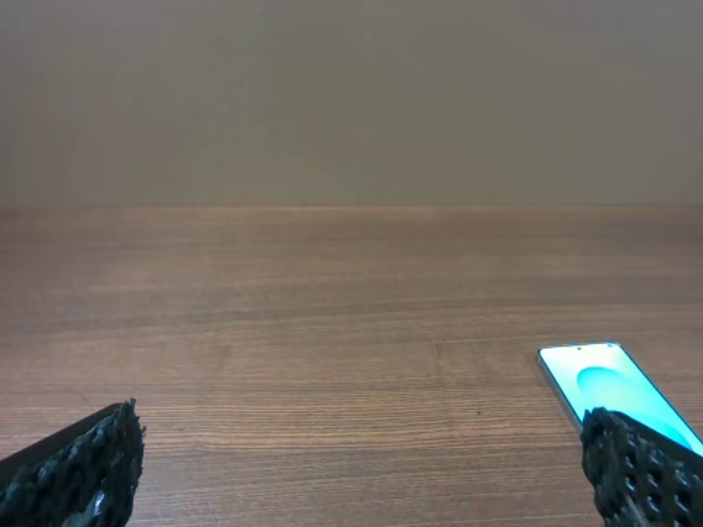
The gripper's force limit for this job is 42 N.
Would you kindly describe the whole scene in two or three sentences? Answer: A brown wood-grain surface stretches across the view, with a plain greyish-beige wall behind it. A smartphone with a bright turquoise screen lies near the right edge, partly hidden by one of the gripper's dark, textured fingers. The rest of the surface looks empty.
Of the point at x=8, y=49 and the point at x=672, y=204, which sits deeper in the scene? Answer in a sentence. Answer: The farther one is the point at x=672, y=204.
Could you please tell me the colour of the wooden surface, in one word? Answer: Brown
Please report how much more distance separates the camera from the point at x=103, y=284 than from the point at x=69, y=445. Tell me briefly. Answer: 0.397 m, approximately.
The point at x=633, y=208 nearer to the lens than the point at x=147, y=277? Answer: No
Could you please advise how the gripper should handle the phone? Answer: Grip it gently by its side edges and avoid pressing on the screen.
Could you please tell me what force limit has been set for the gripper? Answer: 42 N
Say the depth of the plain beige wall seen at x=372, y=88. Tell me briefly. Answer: Estimated at 0.561 m.
